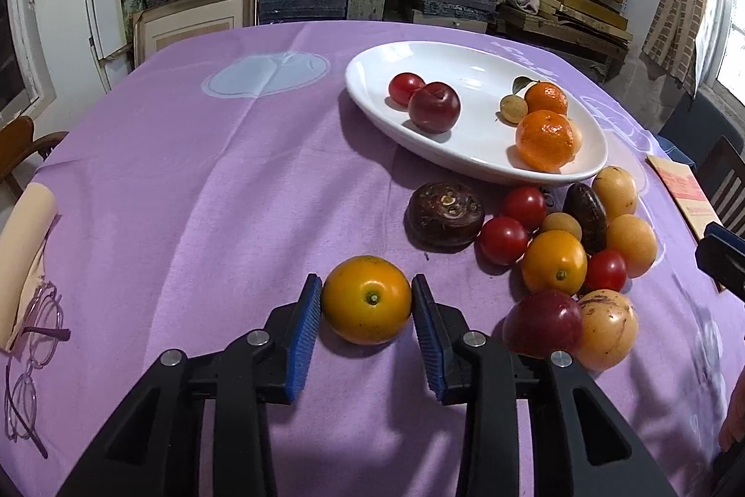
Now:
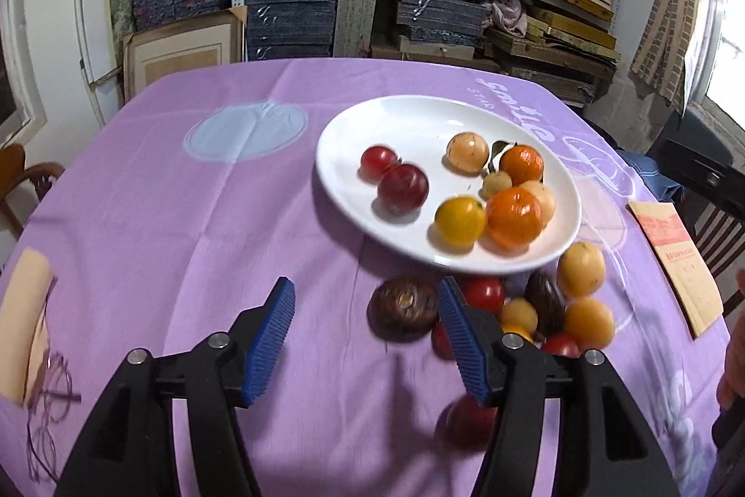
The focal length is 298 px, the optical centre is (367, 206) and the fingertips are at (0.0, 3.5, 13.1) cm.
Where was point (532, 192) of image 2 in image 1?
[561, 116]
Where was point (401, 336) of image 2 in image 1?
[443, 239]
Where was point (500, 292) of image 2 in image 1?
[542, 201]
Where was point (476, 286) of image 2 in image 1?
[517, 194]
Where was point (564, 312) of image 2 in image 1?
[606, 227]
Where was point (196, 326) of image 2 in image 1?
[210, 239]
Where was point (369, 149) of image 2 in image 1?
[397, 76]
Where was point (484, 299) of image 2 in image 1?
[527, 206]
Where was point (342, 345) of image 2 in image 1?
[378, 254]
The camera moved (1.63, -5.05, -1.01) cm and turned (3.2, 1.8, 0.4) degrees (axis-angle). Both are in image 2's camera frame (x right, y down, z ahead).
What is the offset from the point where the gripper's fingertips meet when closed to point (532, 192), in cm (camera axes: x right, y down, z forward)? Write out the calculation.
In image 1: (561, 116)
Lens distortion: too large to triangulate
Depth ≈ 23.1 cm
Right of the camera ≈ 14.4 cm
Down from the camera ≈ -1.3 cm
Offset = (right, down, depth) - fingertips = (14.4, -1.3, 23.1) - (0.0, 3.5, 13.1) = (14.4, -4.8, 10.0) cm
If I closed now, would that point be between the fingertips? no
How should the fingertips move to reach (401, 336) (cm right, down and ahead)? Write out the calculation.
In image 1: (443, 239)
Lens distortion: too large to triangulate
Depth ≈ 16.7 cm
Right of the camera ≈ 2.0 cm
Down from the camera ≈ 7.8 cm
Offset = (right, down, depth) - fingertips = (2.0, 7.8, 16.7) - (0.0, 3.5, 13.1) = (2.0, 4.3, 3.6) cm
If I closed now, would that point be between the fingertips? no
